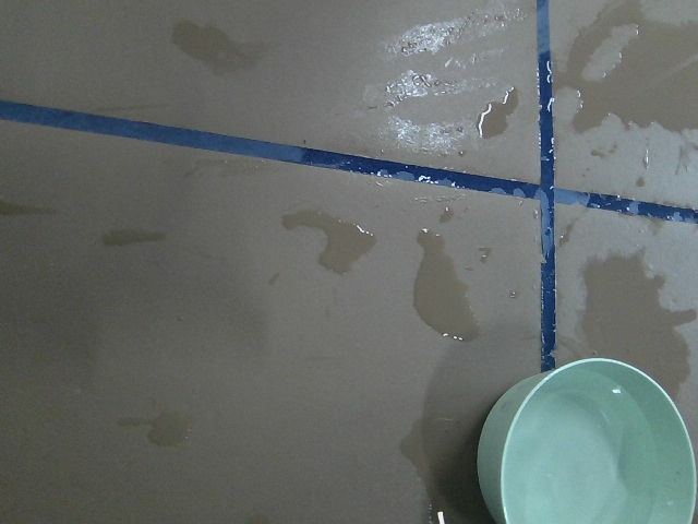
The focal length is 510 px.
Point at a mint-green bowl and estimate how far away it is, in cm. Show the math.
Location: (585, 442)
Edges: (480, 441), (689, 441)
Apparent size = 689 - 480 = 209 px
Physical size ≈ 11.5 cm
Depth = focal length · physical size / apparent size = 510 · 11.5 / 209 = 28.1 cm
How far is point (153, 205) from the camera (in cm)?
25.9
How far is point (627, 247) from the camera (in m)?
0.34
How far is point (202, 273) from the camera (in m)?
0.26
